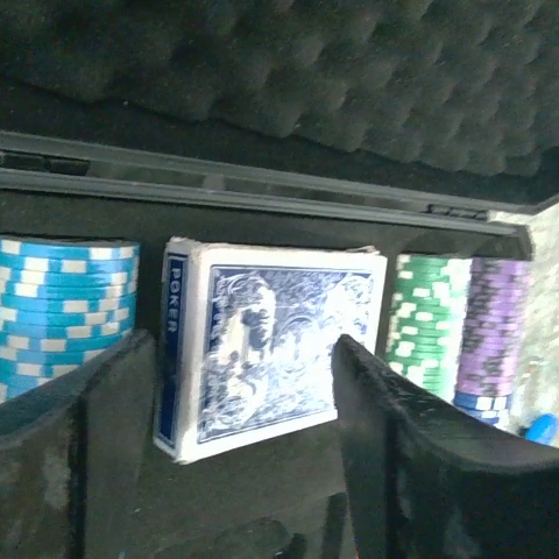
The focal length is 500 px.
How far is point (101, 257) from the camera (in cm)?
12.8
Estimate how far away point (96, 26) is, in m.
0.126
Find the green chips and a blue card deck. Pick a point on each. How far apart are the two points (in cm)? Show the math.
Green chips: pixel (425, 315), depth ≈ 21.1 cm
Blue card deck: pixel (271, 315), depth ≈ 17.2 cm
Gap in the image plane ≈ 6.5 cm
Depth gap = 21.1 − 17.2 = 3.9 cm
Straight-line distance = √(gap in the image plane² + depth gap²) = √(6.5² + 3.9²) = 7.6 cm
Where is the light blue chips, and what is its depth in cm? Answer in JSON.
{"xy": [59, 309], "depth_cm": 12.4}
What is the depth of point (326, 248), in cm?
19.5
